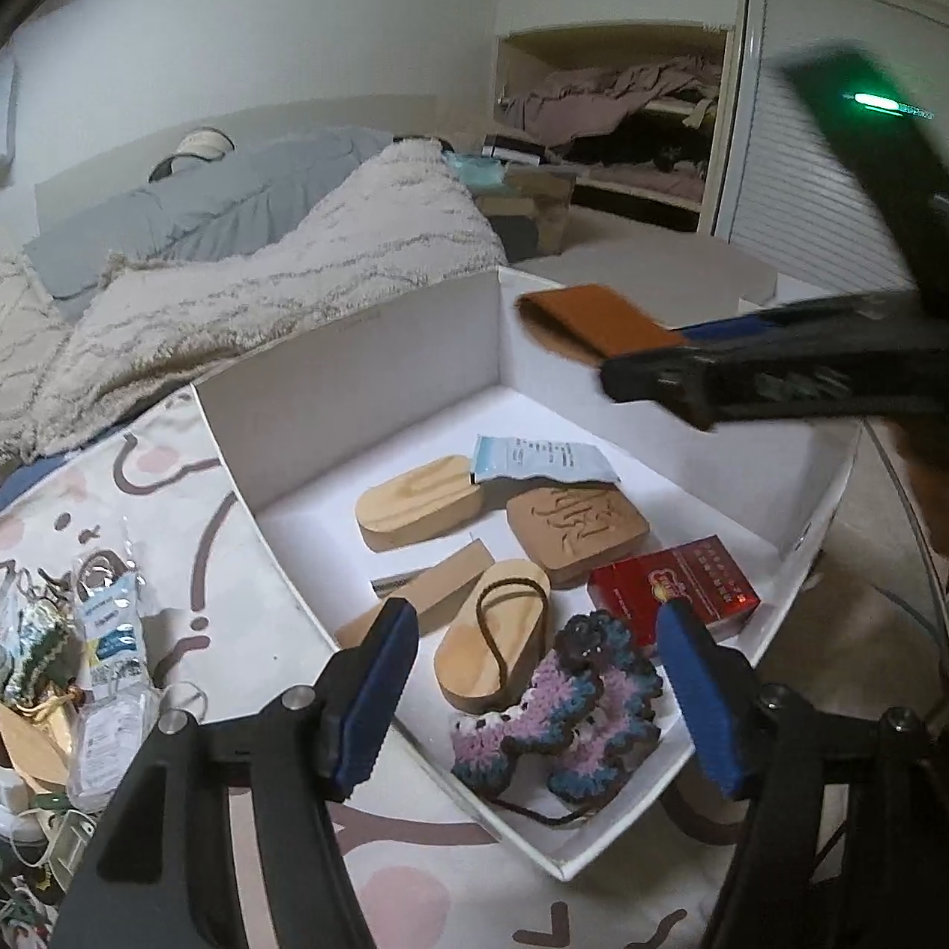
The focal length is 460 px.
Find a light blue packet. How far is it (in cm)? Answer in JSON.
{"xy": [498, 456], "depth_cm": 31.4}
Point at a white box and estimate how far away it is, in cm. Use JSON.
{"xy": [344, 405], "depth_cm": 31.9}
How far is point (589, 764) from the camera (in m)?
0.17
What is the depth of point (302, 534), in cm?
28.9
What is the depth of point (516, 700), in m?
0.21
